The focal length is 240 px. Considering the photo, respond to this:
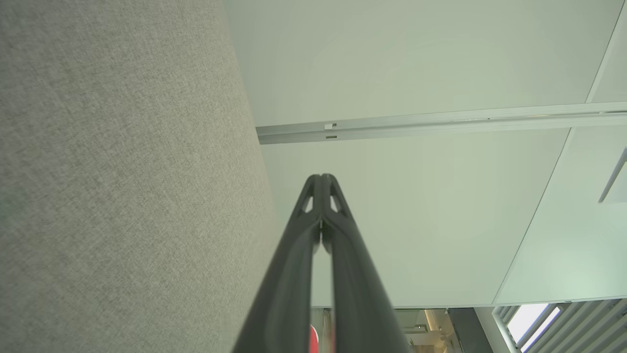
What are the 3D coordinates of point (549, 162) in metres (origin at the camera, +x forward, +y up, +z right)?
(0.739, 0.028, 0.753)

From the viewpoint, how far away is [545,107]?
66.2 cm

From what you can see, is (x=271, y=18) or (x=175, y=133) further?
(x=271, y=18)

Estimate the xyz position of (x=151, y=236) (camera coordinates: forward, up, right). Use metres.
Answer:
(0.171, -0.047, -0.117)

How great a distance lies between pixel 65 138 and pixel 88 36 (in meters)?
0.062

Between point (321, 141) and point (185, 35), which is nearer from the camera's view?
point (185, 35)

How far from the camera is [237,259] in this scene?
299mm

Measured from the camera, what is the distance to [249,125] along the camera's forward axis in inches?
15.09

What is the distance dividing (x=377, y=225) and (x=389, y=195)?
143 mm

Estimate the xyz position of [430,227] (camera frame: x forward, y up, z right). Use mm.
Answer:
(905, -212, 440)

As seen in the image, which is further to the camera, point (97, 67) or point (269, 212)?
point (269, 212)

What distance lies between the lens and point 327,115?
70.9cm

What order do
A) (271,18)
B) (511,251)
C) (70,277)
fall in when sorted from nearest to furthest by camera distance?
(70,277), (271,18), (511,251)

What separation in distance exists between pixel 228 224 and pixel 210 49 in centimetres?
20.0

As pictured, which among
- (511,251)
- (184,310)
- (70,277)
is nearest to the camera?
(70,277)

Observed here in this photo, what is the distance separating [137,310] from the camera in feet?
0.514

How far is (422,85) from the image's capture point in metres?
0.655

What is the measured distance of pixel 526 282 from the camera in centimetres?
102.6

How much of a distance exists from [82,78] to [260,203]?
11.32 inches

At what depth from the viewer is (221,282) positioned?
258 millimetres

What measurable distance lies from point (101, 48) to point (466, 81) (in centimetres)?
76.4

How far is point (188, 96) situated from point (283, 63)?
476mm

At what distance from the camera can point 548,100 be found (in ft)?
2.149
